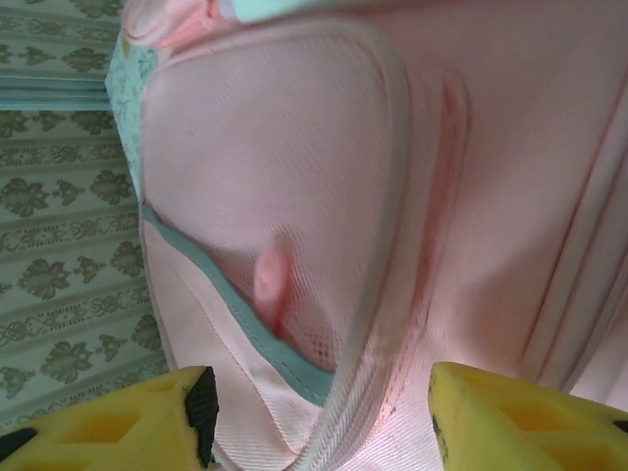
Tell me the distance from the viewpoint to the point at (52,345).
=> ~614 mm.
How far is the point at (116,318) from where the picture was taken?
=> ~676 mm.
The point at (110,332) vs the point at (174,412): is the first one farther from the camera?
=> Yes.
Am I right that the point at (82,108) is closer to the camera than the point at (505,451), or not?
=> No.
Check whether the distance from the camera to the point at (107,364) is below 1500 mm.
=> Yes.
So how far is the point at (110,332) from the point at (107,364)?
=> ~54 mm.
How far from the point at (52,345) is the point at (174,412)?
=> ~695 mm.
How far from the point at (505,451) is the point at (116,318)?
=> ~738 mm.
